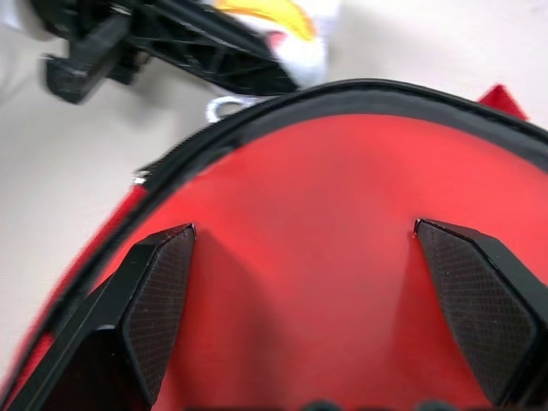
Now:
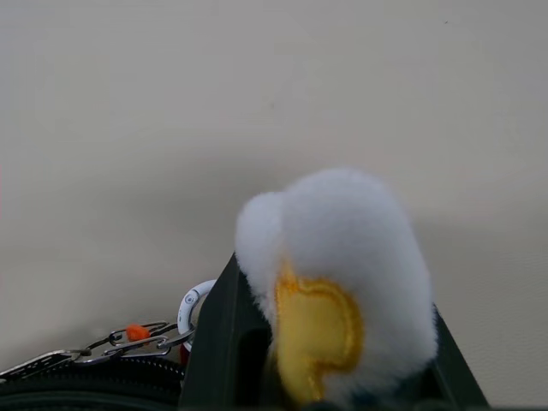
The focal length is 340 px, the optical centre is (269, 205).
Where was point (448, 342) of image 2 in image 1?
on the gripper
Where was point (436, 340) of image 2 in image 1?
on the gripper
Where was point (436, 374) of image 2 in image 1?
on the gripper
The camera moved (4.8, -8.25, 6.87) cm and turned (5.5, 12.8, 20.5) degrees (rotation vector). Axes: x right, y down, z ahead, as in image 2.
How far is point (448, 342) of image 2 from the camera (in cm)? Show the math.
Match in image 1: it moves with the camera, so can't triangulate
Estimated depth ~ 6.5 cm
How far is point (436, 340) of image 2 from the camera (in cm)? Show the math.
Match in image 1: it moves with the camera, so can't triangulate
Estimated depth ~ 6.3 cm
